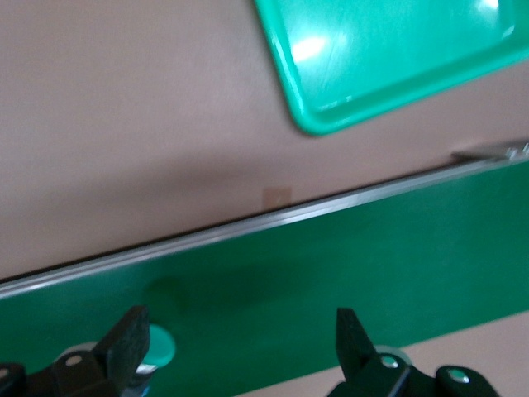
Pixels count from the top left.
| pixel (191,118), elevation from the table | 0.0 inches |
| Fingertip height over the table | 6.4 inches |
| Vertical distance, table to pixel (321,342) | 2.8 inches |
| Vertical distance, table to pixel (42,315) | 2.8 inches |
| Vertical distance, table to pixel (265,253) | 2.7 inches |
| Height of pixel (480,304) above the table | 2.8 inches |
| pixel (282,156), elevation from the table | 0.0 inches |
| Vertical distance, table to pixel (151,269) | 2.8 inches |
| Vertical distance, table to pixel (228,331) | 2.8 inches |
